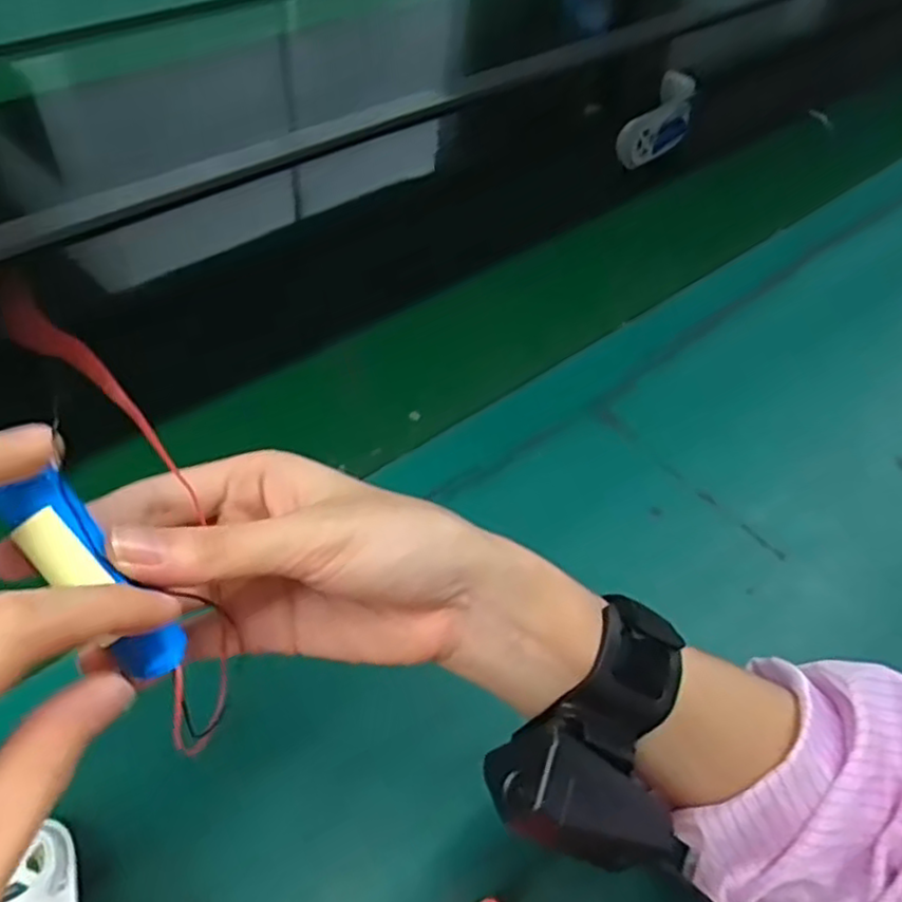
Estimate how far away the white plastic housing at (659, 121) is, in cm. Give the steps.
Endpoints: (694, 79), (625, 168)
True span ≈ 12.6 cm
Span in pixels = sqrt((694 - 625)^2 + (168 - 79)^2) = 113 px
Focal length ≈ 720 px
Depth = focal length * true span / span in pixels = 720 * 12.6 / 113 = 80.3 cm
